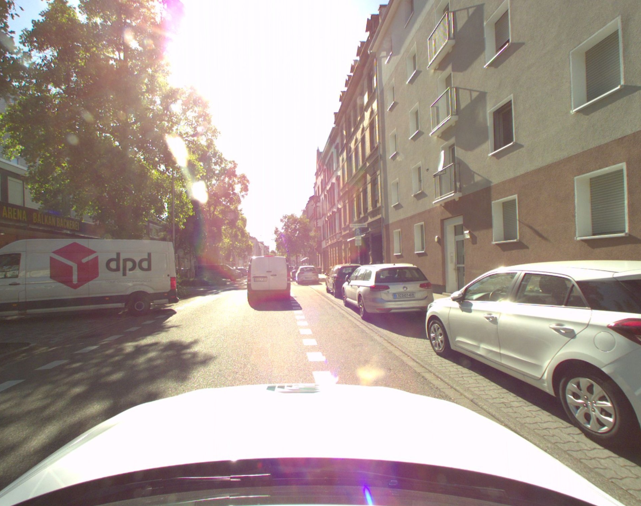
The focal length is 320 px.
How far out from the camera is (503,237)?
1089 centimetres

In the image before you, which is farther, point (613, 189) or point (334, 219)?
point (334, 219)

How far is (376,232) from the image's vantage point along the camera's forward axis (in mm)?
23237

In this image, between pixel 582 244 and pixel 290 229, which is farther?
pixel 290 229

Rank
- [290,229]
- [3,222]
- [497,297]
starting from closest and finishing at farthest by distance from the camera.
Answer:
[497,297], [3,222], [290,229]

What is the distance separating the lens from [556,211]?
8613 mm

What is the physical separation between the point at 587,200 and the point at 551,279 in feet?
18.8

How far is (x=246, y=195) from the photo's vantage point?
4364 centimetres

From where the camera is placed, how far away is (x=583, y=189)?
26.6ft

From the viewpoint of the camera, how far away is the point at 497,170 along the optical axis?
1069 cm

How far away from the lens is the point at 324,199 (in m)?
47.5

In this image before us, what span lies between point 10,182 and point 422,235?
2192cm

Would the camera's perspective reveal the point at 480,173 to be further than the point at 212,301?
No

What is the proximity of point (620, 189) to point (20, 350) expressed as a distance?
40.1 feet

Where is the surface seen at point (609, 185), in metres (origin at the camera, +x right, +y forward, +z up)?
(6.12, 7.67, 1.41)

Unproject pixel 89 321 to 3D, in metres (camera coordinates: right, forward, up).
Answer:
(-6.98, 9.09, -2.03)

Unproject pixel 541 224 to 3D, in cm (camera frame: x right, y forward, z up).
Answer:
(563, 904, 73)

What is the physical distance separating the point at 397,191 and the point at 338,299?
8.93m

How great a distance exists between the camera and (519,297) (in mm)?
4057

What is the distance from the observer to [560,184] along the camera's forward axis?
8461mm

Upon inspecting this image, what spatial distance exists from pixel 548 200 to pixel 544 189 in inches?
11.6

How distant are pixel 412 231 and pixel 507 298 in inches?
520

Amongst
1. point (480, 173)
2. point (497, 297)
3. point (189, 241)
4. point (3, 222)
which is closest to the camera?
point (497, 297)
